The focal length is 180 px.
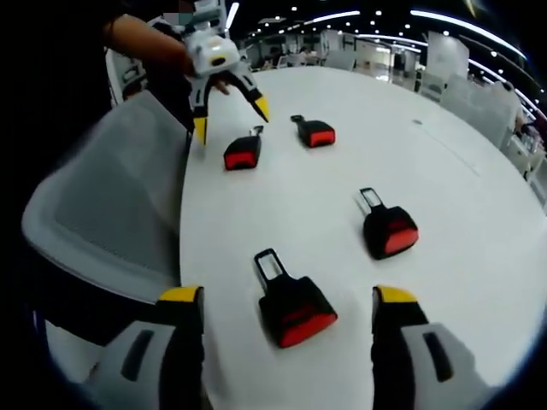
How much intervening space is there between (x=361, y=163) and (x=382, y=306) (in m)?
0.238

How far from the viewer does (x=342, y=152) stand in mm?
276

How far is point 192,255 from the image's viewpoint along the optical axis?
181mm

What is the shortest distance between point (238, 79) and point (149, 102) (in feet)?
0.781

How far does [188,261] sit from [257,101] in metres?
0.273

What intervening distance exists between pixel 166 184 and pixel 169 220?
76mm

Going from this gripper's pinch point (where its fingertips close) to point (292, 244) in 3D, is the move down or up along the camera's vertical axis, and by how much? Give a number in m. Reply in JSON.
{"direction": "up", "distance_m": 0.028}

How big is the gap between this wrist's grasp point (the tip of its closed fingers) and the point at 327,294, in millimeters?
44

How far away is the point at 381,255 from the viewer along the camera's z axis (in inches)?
5.88

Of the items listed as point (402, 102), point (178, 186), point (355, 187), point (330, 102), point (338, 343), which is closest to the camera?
point (338, 343)

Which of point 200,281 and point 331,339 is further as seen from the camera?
point 200,281

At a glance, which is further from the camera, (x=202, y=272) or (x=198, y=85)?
(x=198, y=85)

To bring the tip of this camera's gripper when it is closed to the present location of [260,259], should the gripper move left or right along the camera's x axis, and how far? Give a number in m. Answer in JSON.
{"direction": "left", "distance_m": 0.023}

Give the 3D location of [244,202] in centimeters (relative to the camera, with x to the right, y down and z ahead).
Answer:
(-4.4, -1.1, 22.5)

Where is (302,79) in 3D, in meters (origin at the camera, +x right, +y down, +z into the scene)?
(0.119, -0.679, 0.758)

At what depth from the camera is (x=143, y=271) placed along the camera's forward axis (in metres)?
0.141

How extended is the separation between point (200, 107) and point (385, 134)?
369 mm

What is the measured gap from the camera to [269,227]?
196 mm

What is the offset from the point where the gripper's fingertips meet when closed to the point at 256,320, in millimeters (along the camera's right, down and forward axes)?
(-24, 32, 9)

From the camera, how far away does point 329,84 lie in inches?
26.30

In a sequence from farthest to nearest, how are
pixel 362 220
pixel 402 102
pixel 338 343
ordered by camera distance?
pixel 402 102
pixel 362 220
pixel 338 343

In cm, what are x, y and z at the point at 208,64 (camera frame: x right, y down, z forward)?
(-11.0, -22.6, 19.6)

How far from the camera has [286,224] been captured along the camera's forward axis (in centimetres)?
19.7

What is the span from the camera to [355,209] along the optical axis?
7.86 inches

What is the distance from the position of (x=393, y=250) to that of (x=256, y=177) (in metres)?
0.197

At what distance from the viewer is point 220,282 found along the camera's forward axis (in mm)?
160

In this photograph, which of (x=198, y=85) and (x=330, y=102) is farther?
(x=330, y=102)
